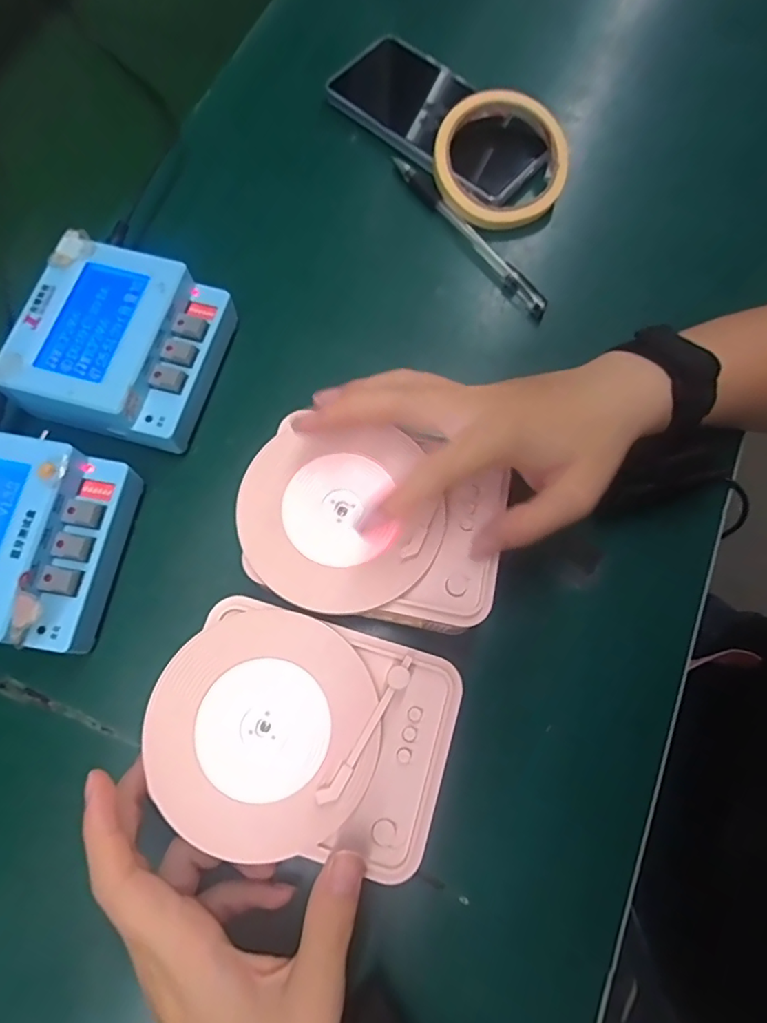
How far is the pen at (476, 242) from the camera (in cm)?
37.9
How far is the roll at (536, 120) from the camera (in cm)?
38.3
